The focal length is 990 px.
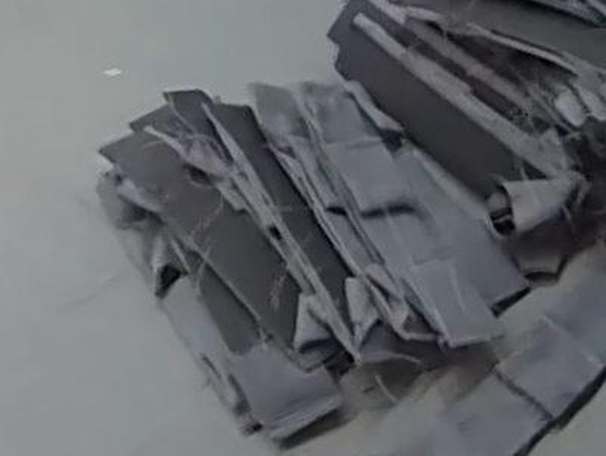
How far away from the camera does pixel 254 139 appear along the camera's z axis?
62.9 cm

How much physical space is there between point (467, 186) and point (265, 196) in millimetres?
153

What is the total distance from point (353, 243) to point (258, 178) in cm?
7.0

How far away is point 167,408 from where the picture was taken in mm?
580

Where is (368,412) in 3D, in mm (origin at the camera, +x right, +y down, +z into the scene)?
(38, 109, 583)

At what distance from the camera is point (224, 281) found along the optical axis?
590mm

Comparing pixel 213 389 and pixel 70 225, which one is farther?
pixel 70 225

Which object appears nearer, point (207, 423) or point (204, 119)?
point (207, 423)

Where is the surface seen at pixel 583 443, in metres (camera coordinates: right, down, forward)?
(0.163, 0.125, 0.586)

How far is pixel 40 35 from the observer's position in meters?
0.71

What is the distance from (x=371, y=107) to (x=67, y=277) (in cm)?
23.0

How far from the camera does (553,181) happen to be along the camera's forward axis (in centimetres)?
60.7

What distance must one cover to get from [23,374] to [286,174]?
0.672 ft

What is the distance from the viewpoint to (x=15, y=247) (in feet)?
2.13

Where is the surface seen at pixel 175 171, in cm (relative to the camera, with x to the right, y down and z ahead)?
(-8.1, -3.6, 62.2)

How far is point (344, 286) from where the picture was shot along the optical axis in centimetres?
57.0

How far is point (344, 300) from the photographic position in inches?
22.15

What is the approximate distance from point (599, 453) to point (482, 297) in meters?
0.11

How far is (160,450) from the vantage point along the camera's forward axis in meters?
0.57

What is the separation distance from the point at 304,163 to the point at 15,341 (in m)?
0.21
